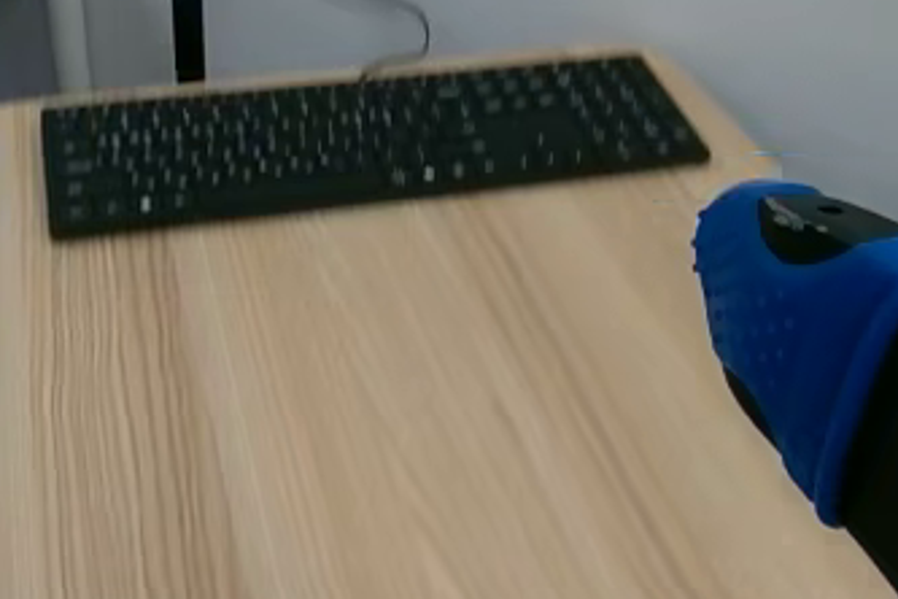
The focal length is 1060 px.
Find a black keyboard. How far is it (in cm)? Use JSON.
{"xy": [130, 165], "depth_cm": 61.7}
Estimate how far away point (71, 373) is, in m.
0.512
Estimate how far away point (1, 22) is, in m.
1.021
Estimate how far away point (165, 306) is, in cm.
55.1
